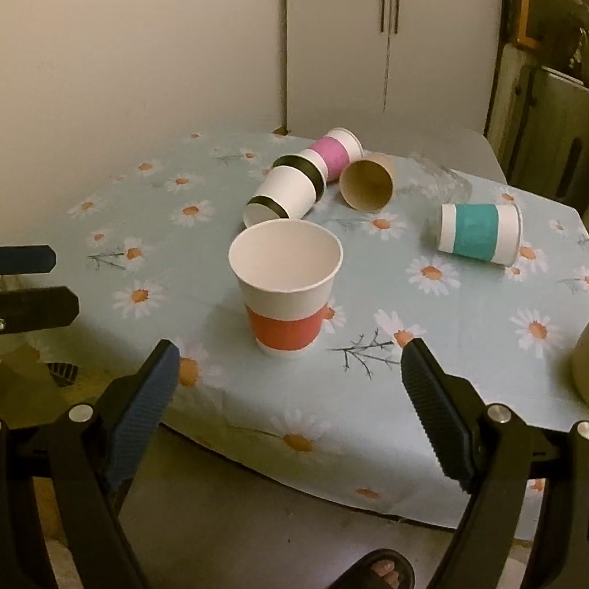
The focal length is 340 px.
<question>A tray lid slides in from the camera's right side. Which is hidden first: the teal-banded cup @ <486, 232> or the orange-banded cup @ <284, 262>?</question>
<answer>The teal-banded cup.</answer>
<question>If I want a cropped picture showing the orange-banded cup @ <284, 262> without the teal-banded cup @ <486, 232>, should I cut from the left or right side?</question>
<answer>Right.</answer>
